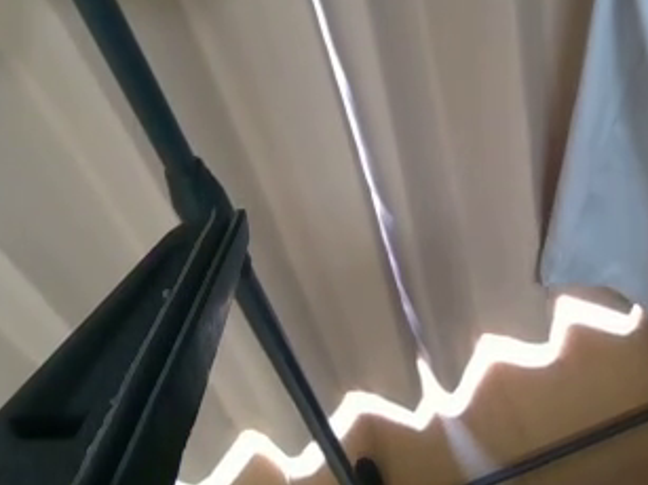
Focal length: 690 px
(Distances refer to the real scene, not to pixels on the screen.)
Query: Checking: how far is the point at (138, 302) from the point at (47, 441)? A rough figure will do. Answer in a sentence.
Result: Between the point at (138, 302) and the point at (47, 441), the distance is 30 mm.
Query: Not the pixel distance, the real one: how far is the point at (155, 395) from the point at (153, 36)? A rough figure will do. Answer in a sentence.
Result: The segment joining the point at (155, 395) and the point at (153, 36) has a length of 634 mm.
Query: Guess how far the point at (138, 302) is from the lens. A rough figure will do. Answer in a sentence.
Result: In camera coordinates, the point at (138, 302) has a depth of 126 mm.
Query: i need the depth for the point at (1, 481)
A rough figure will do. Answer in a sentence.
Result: The distance from the camera to the point at (1, 481) is 97 mm.
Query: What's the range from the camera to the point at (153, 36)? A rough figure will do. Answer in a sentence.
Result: In camera coordinates, the point at (153, 36) has a depth of 693 mm.
